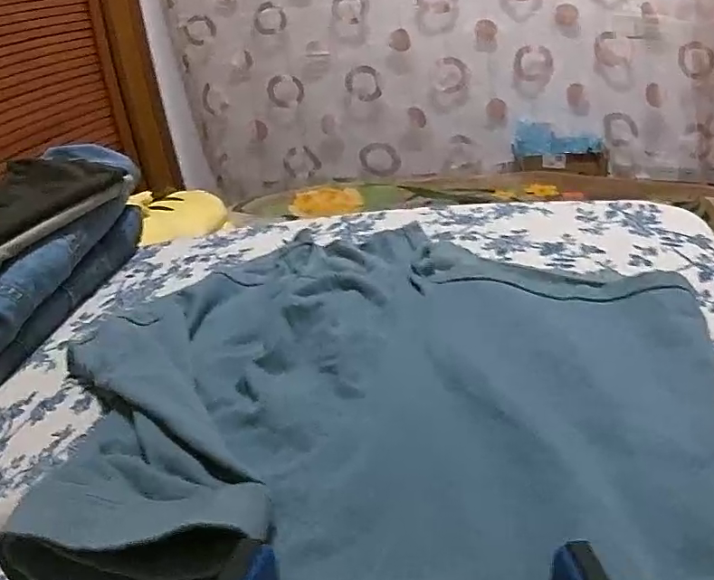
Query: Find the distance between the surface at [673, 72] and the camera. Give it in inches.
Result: 67.2 in
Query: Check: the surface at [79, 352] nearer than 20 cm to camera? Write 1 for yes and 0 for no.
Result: 0
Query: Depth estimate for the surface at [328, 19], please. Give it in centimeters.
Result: 199.3 cm
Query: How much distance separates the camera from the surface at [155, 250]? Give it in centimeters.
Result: 58.1 cm
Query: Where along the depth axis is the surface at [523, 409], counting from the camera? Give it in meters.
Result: 0.236 m
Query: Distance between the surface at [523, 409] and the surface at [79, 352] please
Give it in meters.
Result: 0.297 m
